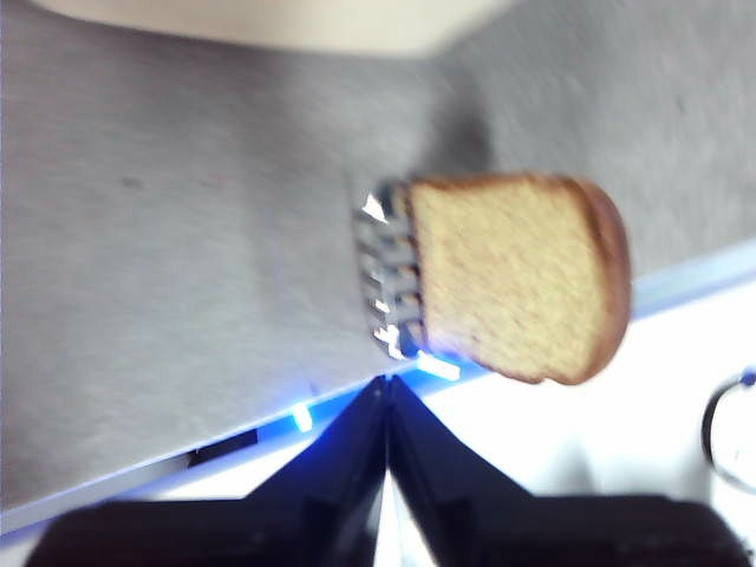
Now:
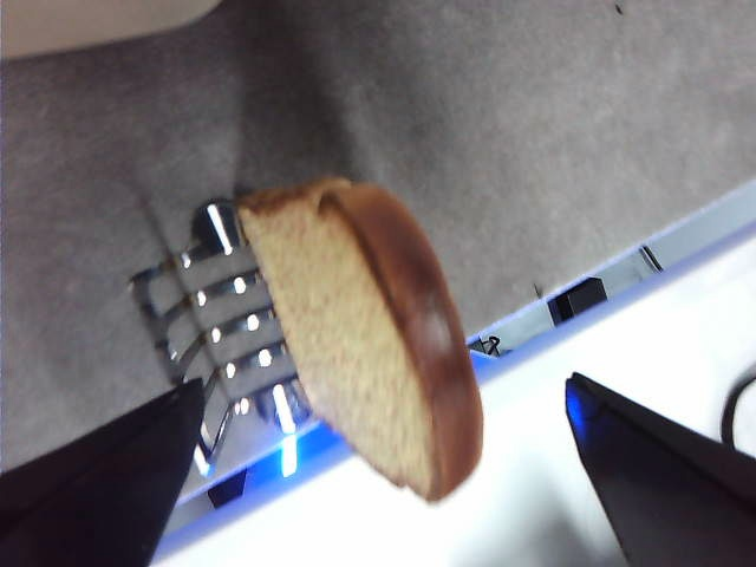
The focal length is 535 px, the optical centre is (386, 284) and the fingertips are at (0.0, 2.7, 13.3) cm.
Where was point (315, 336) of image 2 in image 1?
[479, 279]
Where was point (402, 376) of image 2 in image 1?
[588, 294]
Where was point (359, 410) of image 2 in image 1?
[513, 330]
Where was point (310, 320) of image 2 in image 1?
[477, 267]
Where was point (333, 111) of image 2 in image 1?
[487, 134]
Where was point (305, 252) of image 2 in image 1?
[503, 215]
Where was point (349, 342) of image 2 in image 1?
[528, 278]
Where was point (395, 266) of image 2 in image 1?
[609, 224]
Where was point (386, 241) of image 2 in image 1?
[604, 208]
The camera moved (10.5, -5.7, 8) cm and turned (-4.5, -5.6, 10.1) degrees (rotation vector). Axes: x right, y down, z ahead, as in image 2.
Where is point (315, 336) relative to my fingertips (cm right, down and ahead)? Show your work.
Match in image 1: (479, 279)
Lens distortion: small
Without the rotation = (479, 279) rotated by (4.5, 5.6, -10.1) degrees = (528, 215)
Parallax in x = 528 - 315 = 213 px
Pixels from centre = 528 - 386 = 142 px
Depth = (focal length · move right - pixels from centre · move ahead) / parallax = (535 · 10.5 - 142 · 8) / 213 = (5617.5 - 1136) / 213 = 4481.5 / 213 = 21.0 cm
Right of the camera = (x - centre x) · depth / focal length = (315 - 386) · 21.0 / 535 = -2.8 cm
Down from the camera = (y - centre y) · depth / focal length = (336 - 284) · 21.0 / 535 = 2.0 cm
Offset = (right, down, depth) - fingertips = (-2.8, 2.0, 21.0) - (0.0, 2.7, 13.3) = (-2.8, -0.7, 7.7) cm
Between the fingers? no
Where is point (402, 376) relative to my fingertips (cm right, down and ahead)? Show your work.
Match in image 1: (588, 294)
Lens distortion: small
Without the rotation = (588, 294) rotated by (4.5, 5.6, -10.1) degrees = (646, 210)
Parallax in x = 646 - 402 = 244 px
Pixels from centre = 646 - 386 = 260 px
Depth = (focal length · move right - pixels from centre · move ahead) / parallax = (535 · 10.5 - 260 · 8) / 244 = (5617.5 - 2080) / 244 = 3537.5 / 244 = 14.5 cm
Right of the camera = (x - centre x) · depth / focal length = (402 - 386) · 14.5 / 535 = 0.4 cm
Down from the camera = (y - centre y) · depth / focal length = (376 - 284) · 14.5 / 535 = 2.5 cm
Offset = (right, down, depth) - fingertips = (0.4, 2.5, 14.5) - (0.0, 2.7, 13.3) = (0.4, -0.2, 1.2) cm
Between the fingers? maybe
